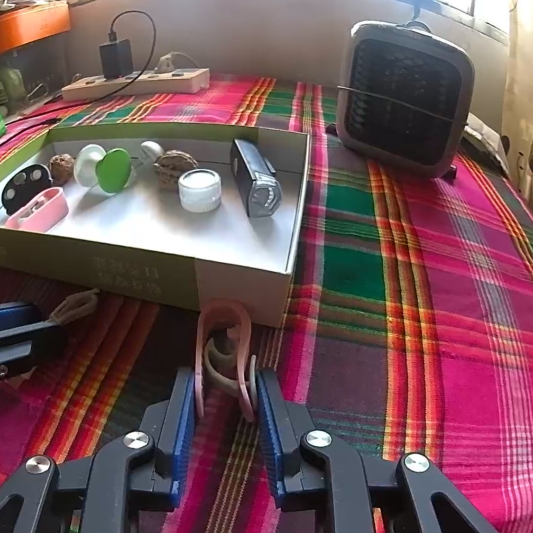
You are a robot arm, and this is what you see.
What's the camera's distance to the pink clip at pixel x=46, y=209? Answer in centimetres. 18.8 centimetres.
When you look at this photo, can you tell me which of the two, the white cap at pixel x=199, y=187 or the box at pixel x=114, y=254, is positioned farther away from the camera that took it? The white cap.
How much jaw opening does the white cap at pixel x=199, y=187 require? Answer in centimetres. 2.6 centimetres.
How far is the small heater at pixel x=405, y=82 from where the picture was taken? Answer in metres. 0.188 metres.
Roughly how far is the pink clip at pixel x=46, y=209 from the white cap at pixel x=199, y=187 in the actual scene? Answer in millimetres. 103 millimetres.
